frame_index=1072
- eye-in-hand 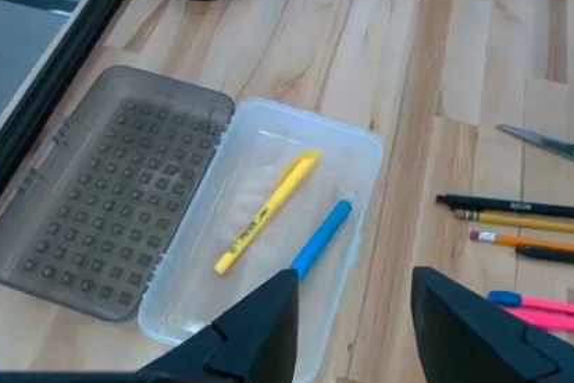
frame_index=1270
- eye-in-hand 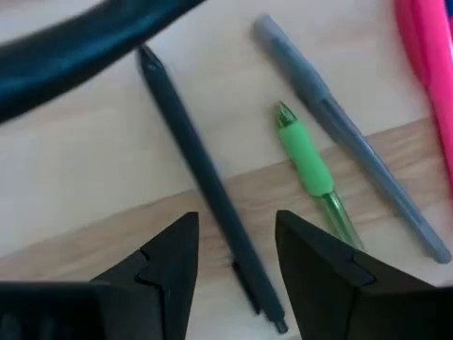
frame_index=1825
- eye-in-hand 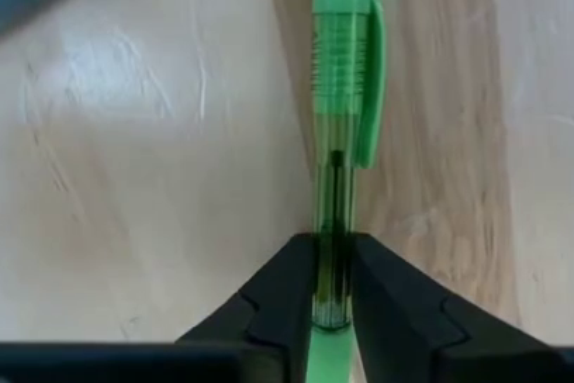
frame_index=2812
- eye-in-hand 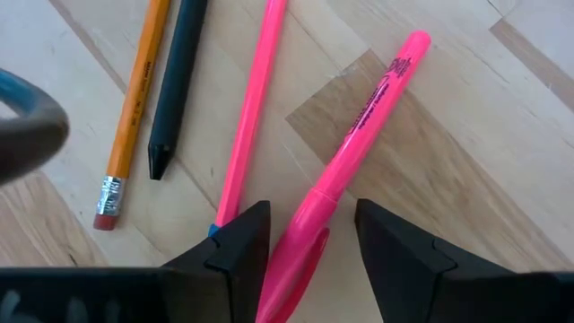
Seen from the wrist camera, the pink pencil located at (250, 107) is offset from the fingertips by 25 millimetres left.
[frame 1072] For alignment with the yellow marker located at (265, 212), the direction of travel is left.
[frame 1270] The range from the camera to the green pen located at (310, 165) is 134 millimetres.
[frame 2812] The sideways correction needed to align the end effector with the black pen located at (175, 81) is 51 millimetres left.
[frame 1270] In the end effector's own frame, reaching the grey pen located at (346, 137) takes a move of 52 millimetres right, 23 millimetres up and 42 millimetres forward.
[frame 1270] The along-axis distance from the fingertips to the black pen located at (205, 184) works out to 28 millimetres.
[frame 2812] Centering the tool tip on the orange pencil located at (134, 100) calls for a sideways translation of 67 millimetres left.
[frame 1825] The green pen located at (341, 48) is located 51 millimetres from the end effector's fingertips.
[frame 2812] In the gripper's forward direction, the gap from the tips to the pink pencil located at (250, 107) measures 11 millimetres.
